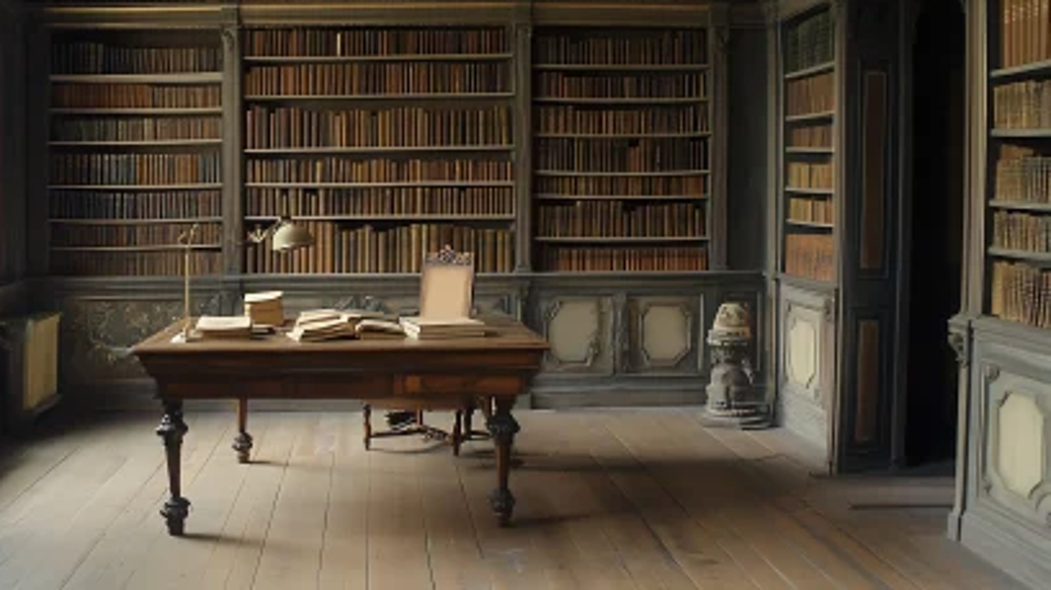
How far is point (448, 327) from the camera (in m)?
4.39
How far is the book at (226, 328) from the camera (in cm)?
443.0
